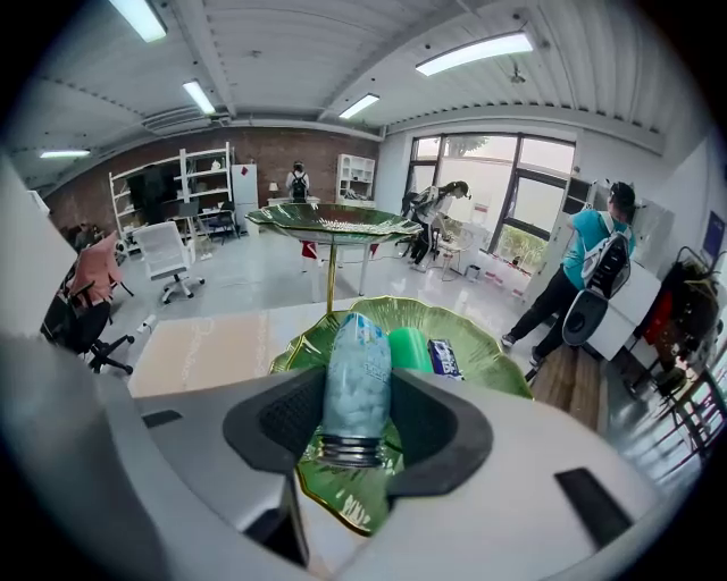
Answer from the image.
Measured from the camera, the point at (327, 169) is 4.00 m away.
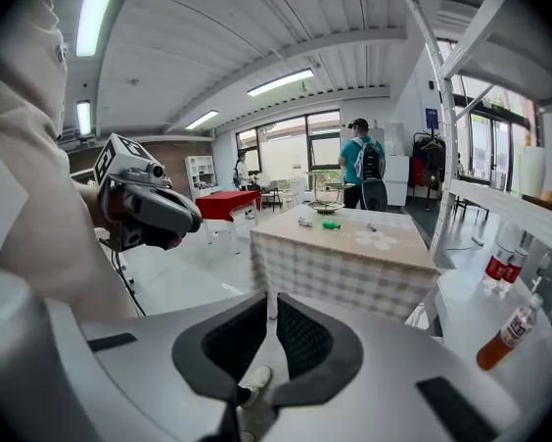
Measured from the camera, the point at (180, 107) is 2.62 m away.
